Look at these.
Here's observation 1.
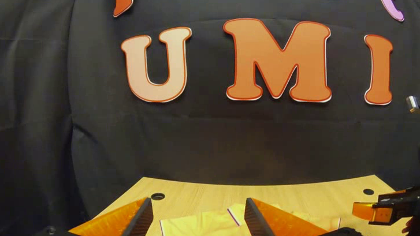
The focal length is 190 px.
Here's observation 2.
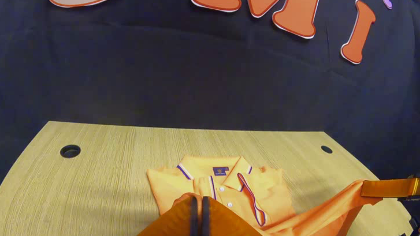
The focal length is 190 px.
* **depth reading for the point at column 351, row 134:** 77.7 cm.
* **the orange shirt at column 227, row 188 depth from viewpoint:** 37.2 cm.
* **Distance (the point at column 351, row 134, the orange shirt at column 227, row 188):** 82.8 cm.
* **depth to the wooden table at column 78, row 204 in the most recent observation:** 24.7 cm.
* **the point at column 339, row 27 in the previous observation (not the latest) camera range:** 50.1 cm.
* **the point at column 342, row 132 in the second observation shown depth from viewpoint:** 74.4 cm.
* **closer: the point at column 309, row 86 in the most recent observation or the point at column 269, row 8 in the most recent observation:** The point at column 269, row 8 in the most recent observation.
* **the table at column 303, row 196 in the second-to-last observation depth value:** 56.7 cm.
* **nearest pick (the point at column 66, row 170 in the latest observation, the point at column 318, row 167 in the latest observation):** The point at column 66, row 170 in the latest observation.
